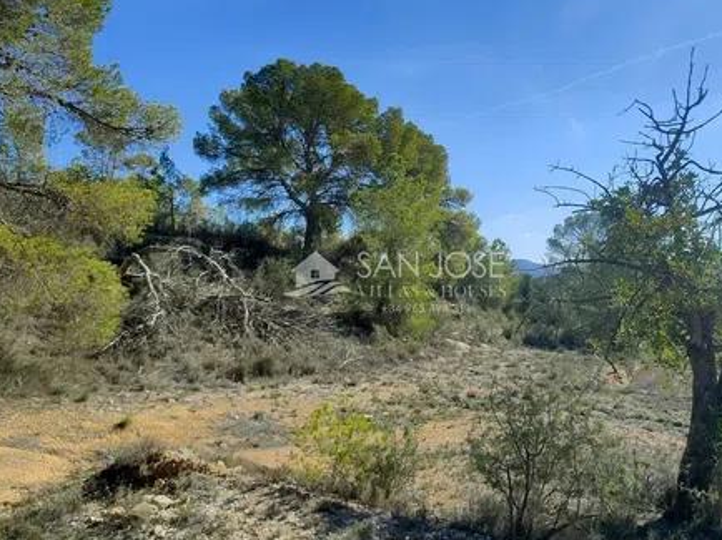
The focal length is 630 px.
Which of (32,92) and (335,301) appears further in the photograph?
(335,301)

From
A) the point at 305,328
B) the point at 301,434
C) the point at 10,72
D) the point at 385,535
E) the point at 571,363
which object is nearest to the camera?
the point at 385,535

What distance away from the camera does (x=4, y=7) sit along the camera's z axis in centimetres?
918

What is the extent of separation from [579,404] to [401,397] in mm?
7024

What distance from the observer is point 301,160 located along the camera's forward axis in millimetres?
23468

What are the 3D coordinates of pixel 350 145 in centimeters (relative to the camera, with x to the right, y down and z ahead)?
(-39, -460, 2292)

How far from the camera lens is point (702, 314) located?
625 centimetres

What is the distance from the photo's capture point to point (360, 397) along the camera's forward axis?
12.0m

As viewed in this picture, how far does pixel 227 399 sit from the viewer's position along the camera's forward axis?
1124 centimetres

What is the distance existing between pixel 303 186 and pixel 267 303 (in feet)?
26.9

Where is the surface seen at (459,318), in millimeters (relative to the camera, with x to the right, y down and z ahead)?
(3855, 1863, 24272)

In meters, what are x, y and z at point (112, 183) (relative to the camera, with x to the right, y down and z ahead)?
(-4.04, -1.41, 10.26)

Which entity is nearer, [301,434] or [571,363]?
[301,434]

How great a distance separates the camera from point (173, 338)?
44.8 ft

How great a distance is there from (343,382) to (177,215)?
17.6m

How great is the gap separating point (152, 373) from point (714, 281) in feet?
32.8

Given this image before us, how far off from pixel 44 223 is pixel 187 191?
18.6 m

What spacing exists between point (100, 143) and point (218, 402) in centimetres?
480

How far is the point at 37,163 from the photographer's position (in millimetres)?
10224

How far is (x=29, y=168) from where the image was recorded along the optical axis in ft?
33.5

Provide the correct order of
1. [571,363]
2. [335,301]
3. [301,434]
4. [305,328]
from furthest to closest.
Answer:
1. [335,301]
2. [305,328]
3. [571,363]
4. [301,434]

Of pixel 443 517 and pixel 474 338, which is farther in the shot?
pixel 474 338

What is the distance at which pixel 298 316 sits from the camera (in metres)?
16.5
